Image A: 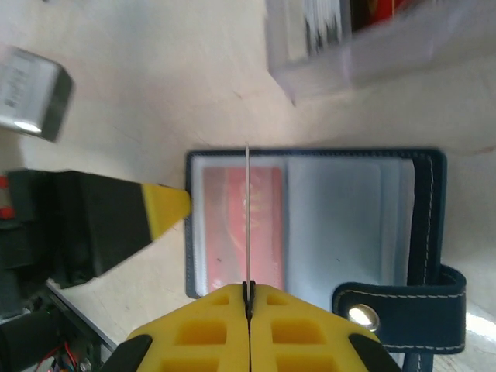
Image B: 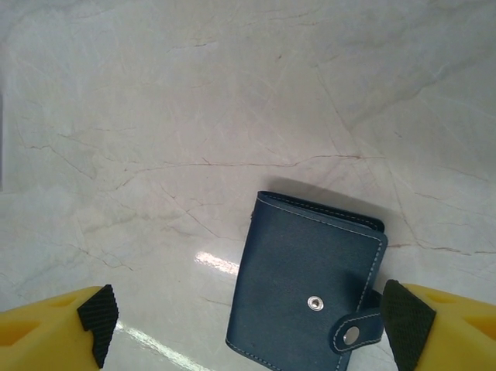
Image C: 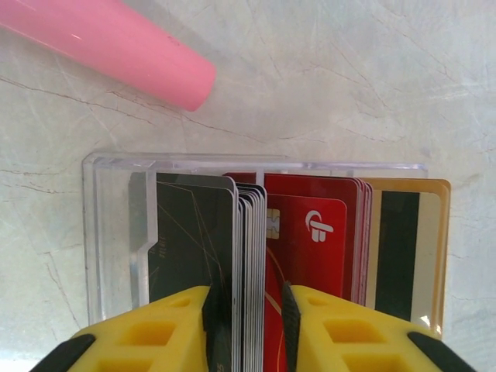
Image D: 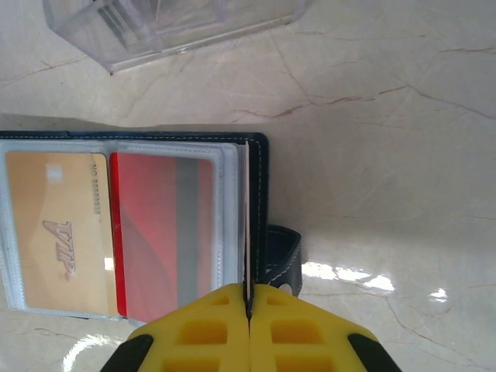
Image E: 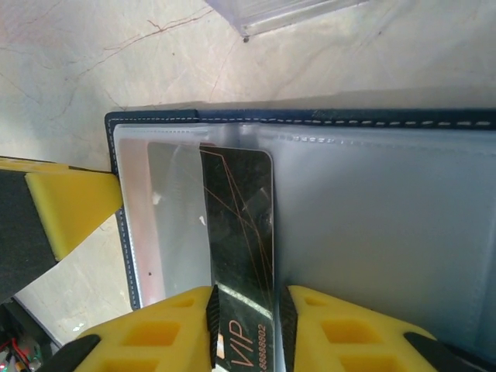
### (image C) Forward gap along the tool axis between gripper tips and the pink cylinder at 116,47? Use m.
0.042

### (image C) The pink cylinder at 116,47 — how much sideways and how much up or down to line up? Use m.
left 0.044, then up 0.070

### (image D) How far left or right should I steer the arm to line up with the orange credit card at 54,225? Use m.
left 0.098

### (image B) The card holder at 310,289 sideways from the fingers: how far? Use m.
right 0.036

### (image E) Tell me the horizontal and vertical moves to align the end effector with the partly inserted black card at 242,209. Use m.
left 0.002, then up 0.021

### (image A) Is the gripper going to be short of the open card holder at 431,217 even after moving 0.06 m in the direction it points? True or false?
false

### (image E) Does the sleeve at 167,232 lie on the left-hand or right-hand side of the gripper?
left

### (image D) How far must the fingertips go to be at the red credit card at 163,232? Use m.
0.063

